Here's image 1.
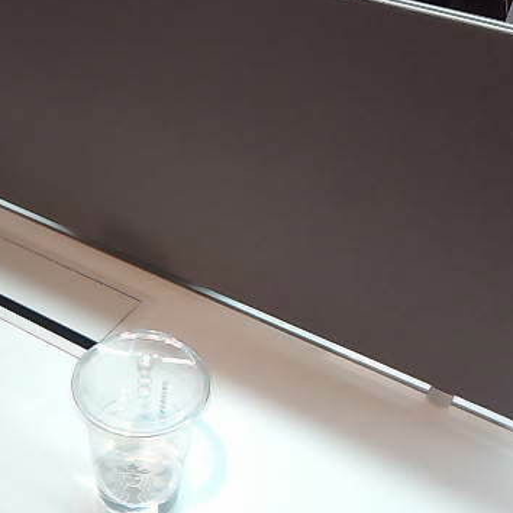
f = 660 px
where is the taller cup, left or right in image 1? left
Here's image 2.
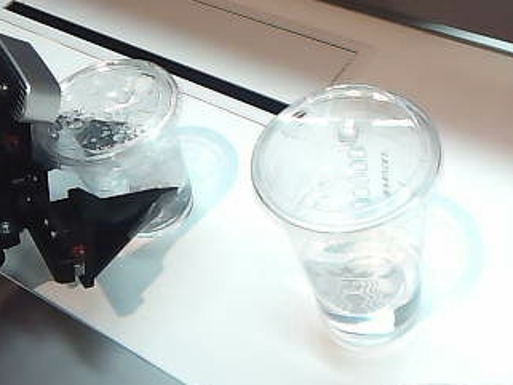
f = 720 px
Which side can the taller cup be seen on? right
